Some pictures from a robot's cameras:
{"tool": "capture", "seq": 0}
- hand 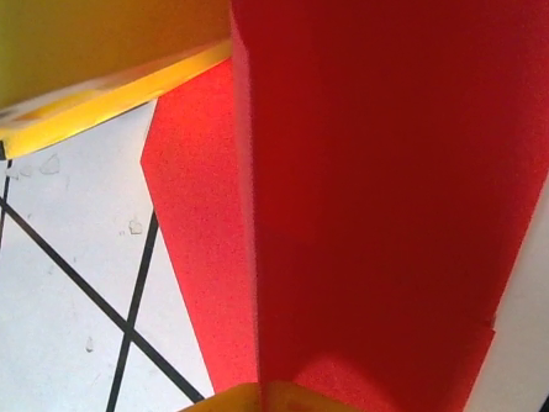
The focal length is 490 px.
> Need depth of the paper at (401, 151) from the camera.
8.8 centimeters
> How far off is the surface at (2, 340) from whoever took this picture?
20.5 centimeters
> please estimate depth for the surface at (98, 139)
15.2 centimeters
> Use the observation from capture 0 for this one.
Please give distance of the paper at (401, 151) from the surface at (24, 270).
16.4 centimeters
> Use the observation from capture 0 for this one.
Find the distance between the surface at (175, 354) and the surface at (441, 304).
7.4 centimeters
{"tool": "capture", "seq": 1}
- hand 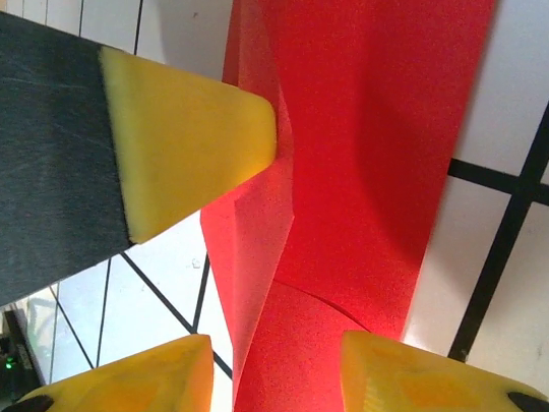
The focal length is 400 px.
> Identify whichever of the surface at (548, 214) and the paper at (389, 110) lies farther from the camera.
the paper at (389, 110)
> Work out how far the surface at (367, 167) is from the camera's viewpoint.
10.8 centimeters
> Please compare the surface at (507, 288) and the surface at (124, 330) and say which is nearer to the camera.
the surface at (507, 288)
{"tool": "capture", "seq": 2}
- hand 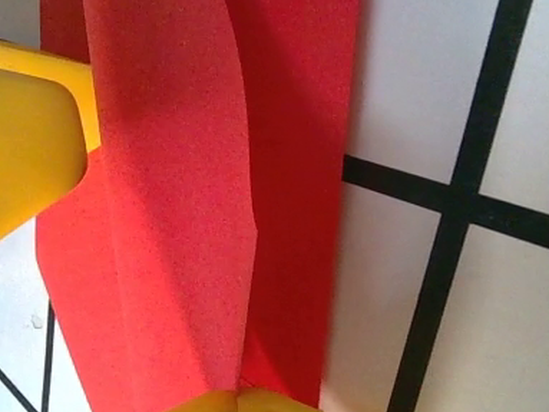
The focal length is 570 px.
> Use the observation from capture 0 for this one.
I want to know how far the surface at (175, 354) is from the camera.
12.8 centimeters
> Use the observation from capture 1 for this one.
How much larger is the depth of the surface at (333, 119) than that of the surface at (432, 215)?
2.0 centimeters
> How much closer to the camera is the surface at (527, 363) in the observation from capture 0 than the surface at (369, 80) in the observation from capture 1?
3.2 centimeters
